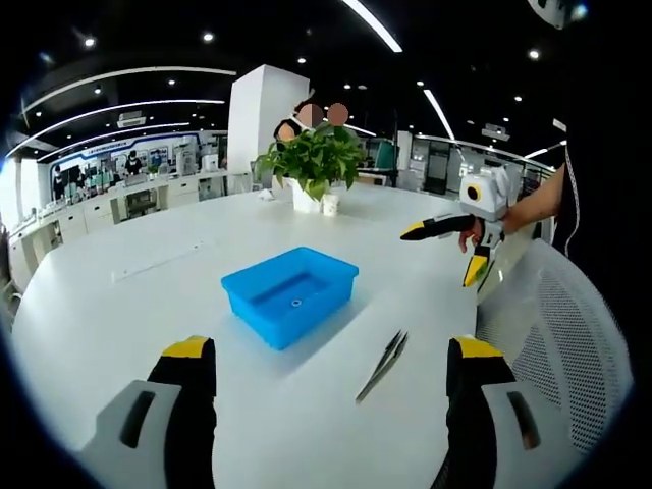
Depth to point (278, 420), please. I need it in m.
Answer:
0.144
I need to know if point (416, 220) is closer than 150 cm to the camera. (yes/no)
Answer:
yes
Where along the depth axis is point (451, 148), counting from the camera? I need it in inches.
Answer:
189.0
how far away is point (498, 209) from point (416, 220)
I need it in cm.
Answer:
59.0
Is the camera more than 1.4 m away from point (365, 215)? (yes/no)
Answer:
no
